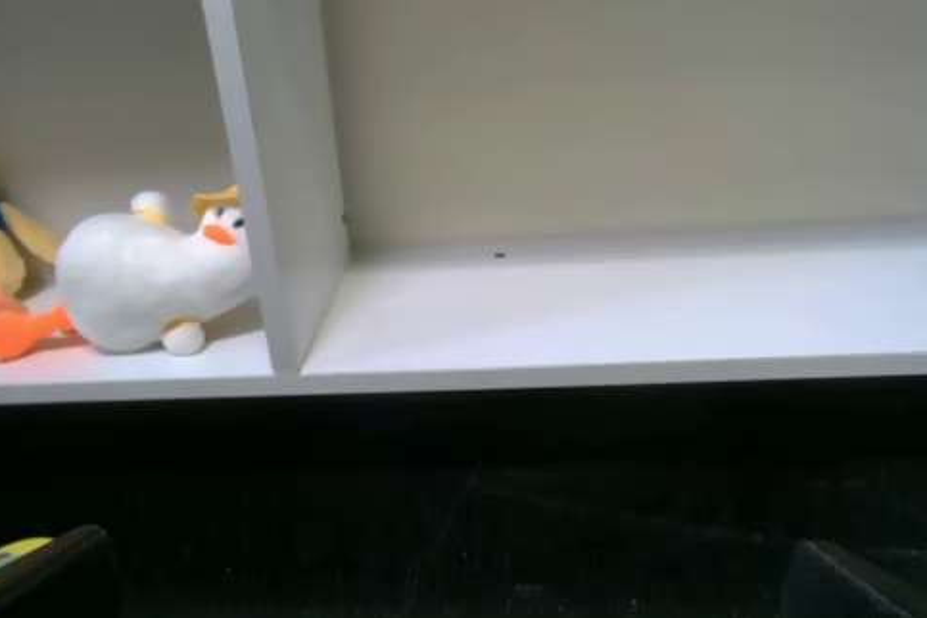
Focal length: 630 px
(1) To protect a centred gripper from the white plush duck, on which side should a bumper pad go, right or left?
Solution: left
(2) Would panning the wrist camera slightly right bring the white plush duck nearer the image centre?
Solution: no
